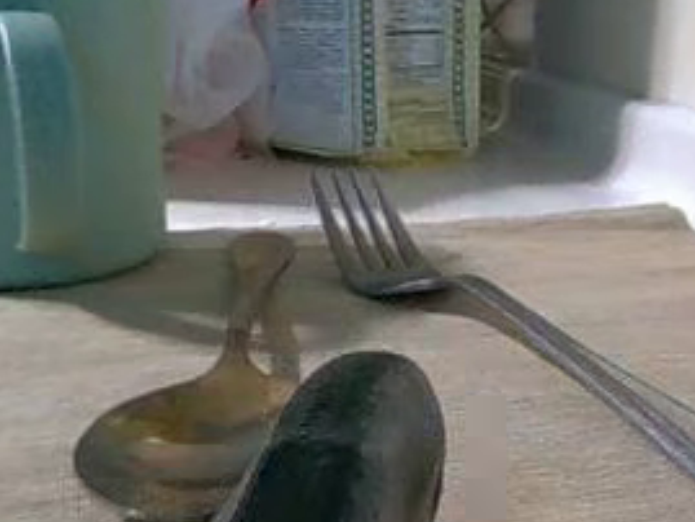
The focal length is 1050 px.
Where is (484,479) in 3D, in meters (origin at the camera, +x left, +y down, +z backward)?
(-0.022, 0.036, -0.169)

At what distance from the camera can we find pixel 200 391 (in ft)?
0.621

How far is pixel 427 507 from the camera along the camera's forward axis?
0.307 feet

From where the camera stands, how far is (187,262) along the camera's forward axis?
0.986ft

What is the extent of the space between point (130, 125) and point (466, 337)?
0.357 ft

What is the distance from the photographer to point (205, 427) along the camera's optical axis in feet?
0.572

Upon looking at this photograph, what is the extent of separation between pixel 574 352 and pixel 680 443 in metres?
0.043

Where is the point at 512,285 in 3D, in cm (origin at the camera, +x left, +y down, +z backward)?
(-4.4, 0.7, -27.8)

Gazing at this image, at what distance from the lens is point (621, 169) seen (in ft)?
1.371

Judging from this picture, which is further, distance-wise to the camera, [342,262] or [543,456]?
[342,262]

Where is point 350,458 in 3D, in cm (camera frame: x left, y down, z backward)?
(0.0, 1.4, -7.5)

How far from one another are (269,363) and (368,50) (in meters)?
0.238

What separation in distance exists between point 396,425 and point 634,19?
0.383 meters

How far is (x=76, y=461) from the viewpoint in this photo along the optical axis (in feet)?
0.554

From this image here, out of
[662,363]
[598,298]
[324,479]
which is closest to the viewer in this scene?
[324,479]

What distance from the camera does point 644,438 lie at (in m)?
0.181

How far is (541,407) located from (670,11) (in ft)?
0.833

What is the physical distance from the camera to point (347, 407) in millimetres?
85

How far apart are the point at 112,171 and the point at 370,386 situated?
20.2cm

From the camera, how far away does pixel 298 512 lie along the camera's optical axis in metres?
0.069

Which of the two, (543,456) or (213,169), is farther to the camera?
(213,169)

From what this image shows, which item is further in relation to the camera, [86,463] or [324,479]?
[86,463]

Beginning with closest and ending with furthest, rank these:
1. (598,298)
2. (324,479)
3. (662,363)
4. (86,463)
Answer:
(324,479) < (86,463) < (662,363) < (598,298)
